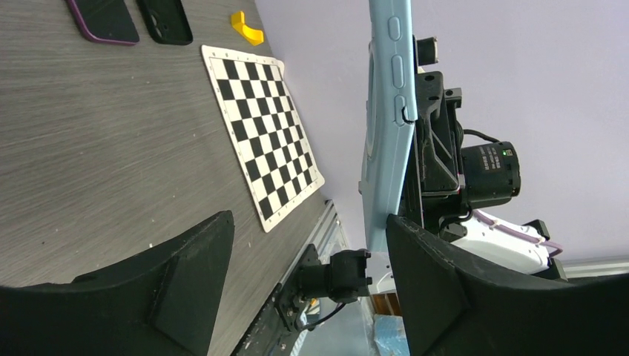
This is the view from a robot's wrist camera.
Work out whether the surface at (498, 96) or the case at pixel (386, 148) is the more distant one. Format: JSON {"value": "surface at (498, 96)"}
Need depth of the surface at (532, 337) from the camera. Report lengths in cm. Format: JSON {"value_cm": 5.4}
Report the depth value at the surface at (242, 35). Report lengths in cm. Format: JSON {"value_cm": 65.2}
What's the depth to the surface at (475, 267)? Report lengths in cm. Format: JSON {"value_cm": 8.0}
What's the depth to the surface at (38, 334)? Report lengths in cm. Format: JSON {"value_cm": 4.8}
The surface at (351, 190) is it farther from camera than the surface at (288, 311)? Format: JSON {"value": true}
